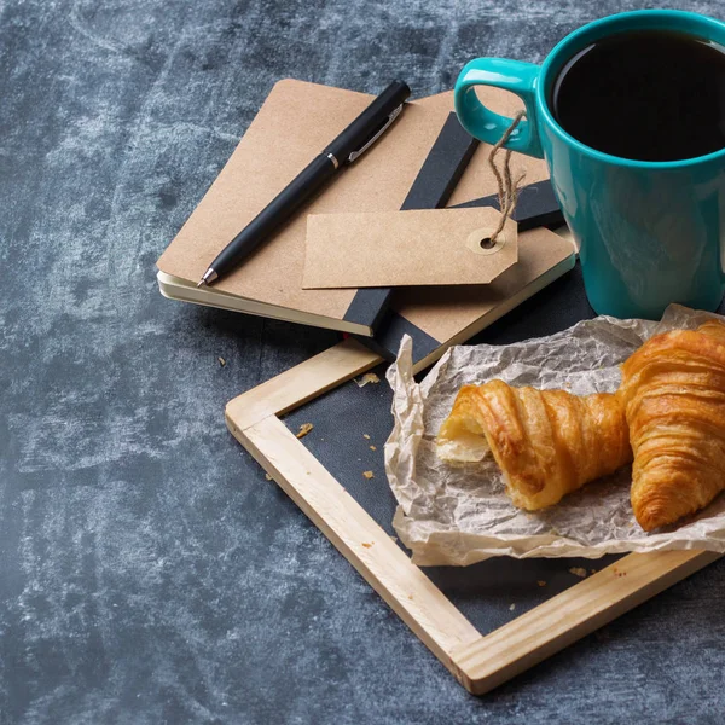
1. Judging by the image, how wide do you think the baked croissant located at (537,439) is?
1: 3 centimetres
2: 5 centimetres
2
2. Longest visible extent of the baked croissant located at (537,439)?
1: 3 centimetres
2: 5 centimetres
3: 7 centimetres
3
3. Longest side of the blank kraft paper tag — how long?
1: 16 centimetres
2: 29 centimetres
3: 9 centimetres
3
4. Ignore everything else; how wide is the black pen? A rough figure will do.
1 centimetre.
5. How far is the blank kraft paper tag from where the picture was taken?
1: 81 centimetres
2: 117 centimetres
1
